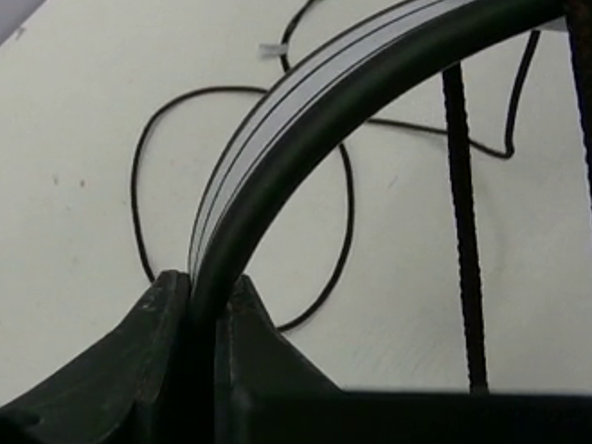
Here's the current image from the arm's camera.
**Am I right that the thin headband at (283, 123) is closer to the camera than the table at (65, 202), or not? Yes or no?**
yes

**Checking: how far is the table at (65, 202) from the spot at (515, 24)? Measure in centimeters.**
50.3 centimeters

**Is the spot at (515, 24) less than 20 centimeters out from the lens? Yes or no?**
yes

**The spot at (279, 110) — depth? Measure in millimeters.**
128 millimeters

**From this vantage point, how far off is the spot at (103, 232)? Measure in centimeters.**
54.4 centimeters

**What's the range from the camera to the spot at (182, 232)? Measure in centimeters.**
52.7 centimeters

